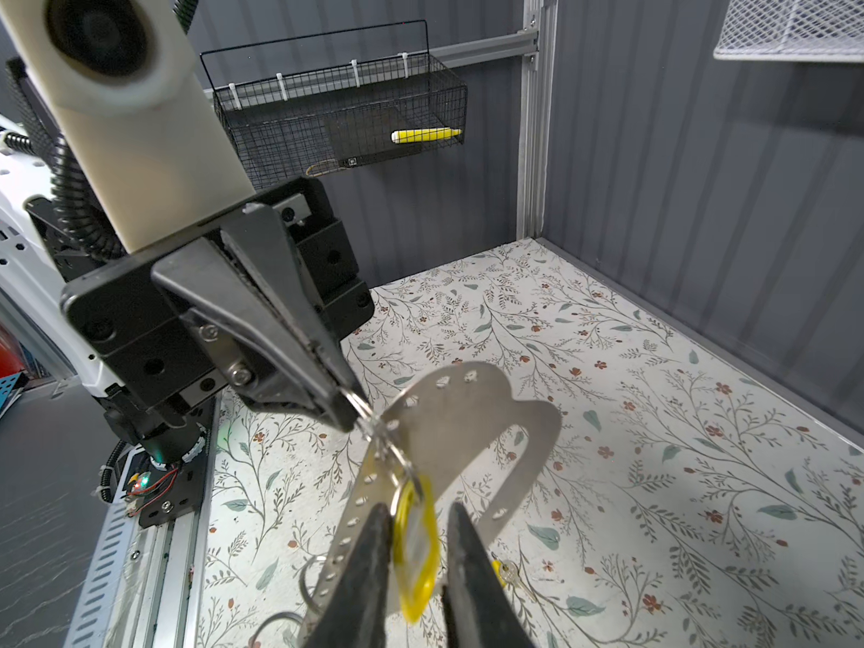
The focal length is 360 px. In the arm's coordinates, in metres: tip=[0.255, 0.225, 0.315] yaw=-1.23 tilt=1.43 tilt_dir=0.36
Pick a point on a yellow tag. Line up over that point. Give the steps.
Yellow tag: at (415, 549)
Spot straight below the gripper: (414, 523)
Offset right in the picture ≈ 0.000 m
Offset up in the picture ≈ -0.005 m
Picture right, in the arm's axes = (cos(yaw), sin(yaw)) = (cos(-1.23), sin(-1.23)) = (0.334, -0.942)
Picture up, in the arm's axes = (-sin(yaw), cos(yaw)) = (0.942, 0.334)
Move = offset right × picture right + offset up × picture up = 0.000 × (0.334, -0.942) + (-0.005) × (0.942, 0.334) = (-0.005, -0.002) m
Target = tip + move = (0.255, 0.225) + (-0.005, -0.002) = (0.250, 0.223) m
Length of the move = √((-0.005)² + (-0.002)²) = 0.005 m
Lined up before moving (within 0.02 m)? 0.005 < 0.02, so yes
